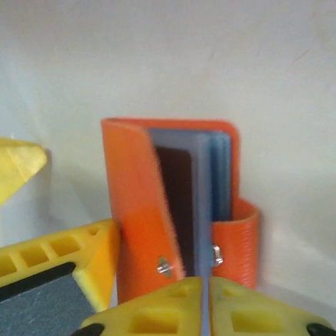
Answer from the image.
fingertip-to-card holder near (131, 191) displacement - 3 centimetres to the left, 1 centimetre up, 5 centimetres forward
